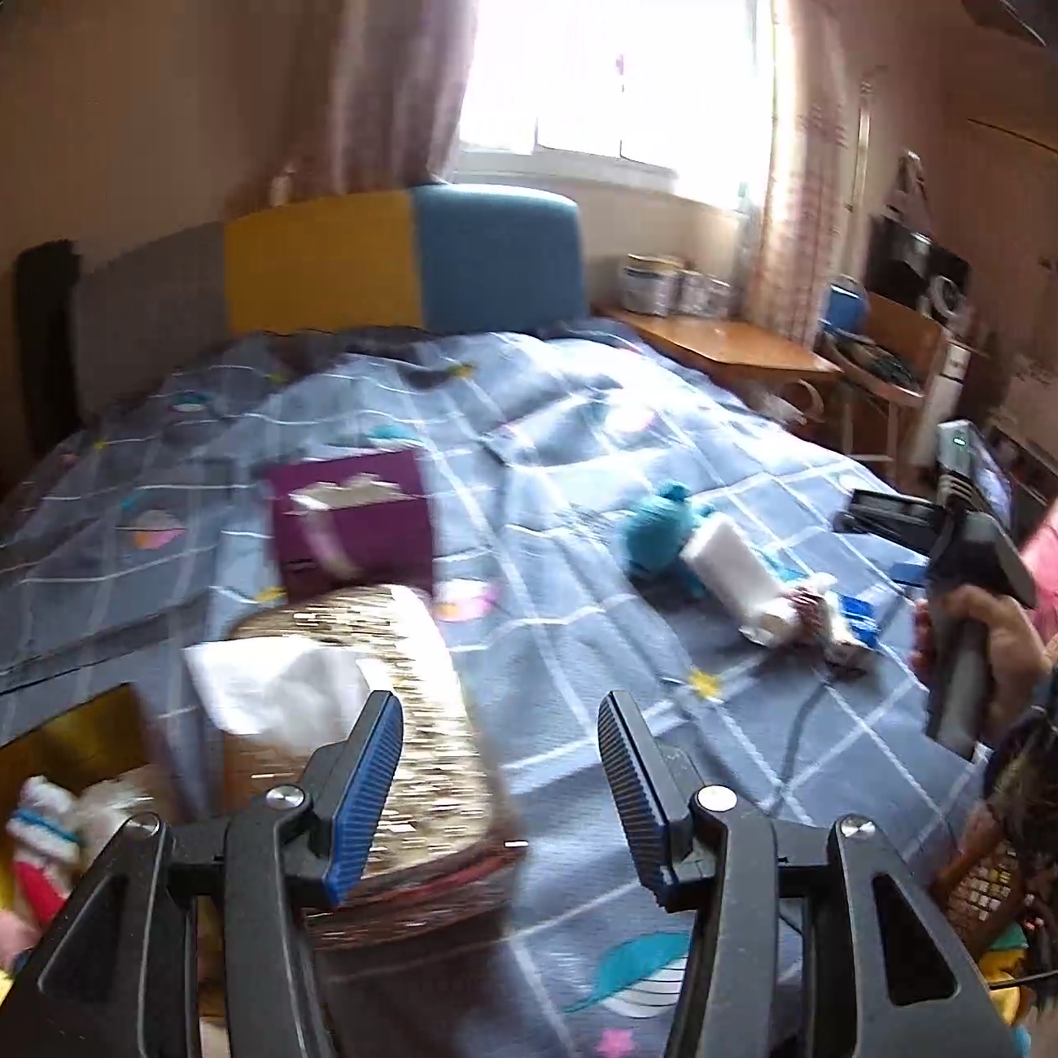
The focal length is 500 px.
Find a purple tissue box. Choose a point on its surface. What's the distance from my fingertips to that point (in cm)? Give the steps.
Where the fingertips would meet: at (497, 698), depth ≈ 13.1 cm
Purple tissue box: at (352, 522), depth ≈ 27.5 cm
Forward = object depth - fingertip depth = 27.5 - 13.1 = 14.4 cm
Right of the fingertips ≈ -8.2 cm
Down from the fingertips ≈ -6.1 cm
Distance = sqrt(forward^2 + right^2 + down^2) = sqrt(14.4^2 + (-8.2)^2 + (-6.1)^2) = 17.7 cm
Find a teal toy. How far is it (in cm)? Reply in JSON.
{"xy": [662, 530], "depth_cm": 41.7}
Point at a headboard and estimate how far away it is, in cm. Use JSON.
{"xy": [348, 261], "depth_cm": 80.7}
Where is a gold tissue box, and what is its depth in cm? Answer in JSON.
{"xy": [436, 753], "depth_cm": 19.3}
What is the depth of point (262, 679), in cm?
17.3
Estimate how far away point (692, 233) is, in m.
1.255
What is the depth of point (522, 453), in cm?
57.6
